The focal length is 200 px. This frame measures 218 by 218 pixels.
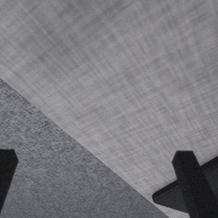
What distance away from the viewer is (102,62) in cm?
11.7

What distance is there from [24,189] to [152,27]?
5.742 ft

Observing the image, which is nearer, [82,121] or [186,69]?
[186,69]

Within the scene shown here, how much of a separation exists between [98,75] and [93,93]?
0.047 ft

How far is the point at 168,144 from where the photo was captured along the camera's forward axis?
0.171 m

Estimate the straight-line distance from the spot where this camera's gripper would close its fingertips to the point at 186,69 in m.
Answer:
0.074

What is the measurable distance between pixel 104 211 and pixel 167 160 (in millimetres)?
1946

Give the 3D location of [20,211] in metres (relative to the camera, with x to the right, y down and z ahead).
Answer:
(-0.836, 0.968, 1.850)

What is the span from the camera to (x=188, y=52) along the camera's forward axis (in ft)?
0.381

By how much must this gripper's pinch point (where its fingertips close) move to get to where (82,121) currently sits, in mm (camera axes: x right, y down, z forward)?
(-12, -17, 36)

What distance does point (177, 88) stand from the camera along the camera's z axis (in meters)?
0.133

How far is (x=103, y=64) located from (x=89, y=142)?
0.239 feet

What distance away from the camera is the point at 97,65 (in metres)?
0.118

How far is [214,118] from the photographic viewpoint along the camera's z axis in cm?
15.3

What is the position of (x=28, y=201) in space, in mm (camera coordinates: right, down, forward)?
(-699, 801, 1709)

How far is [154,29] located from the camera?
10.6 cm

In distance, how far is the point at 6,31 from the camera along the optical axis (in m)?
0.102

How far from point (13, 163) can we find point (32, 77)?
0.168 ft

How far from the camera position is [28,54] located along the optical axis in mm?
111

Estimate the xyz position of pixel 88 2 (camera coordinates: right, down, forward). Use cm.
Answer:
(-1.0, -5.1, 9.5)
